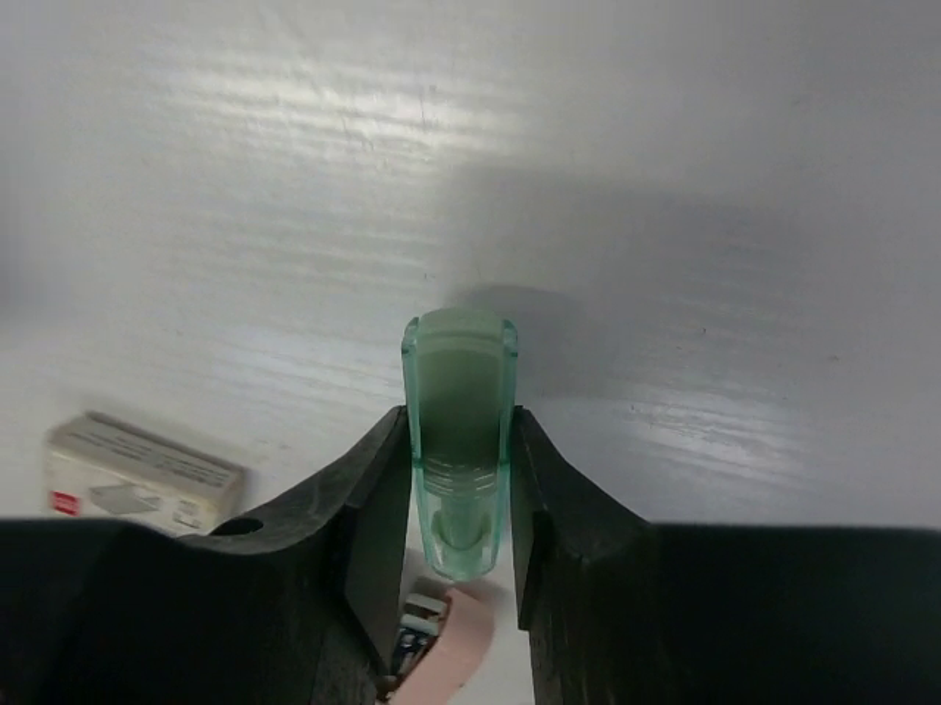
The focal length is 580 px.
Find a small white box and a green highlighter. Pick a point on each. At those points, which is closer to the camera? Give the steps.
Small white box: pixel (109, 470), depth ~ 16.6 cm
Green highlighter: pixel (459, 351), depth ~ 12.6 cm
Compare the depths: 12.6 < 16.6
Answer: green highlighter
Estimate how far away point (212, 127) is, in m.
0.14
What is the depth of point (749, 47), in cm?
11.8
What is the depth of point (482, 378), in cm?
12.8
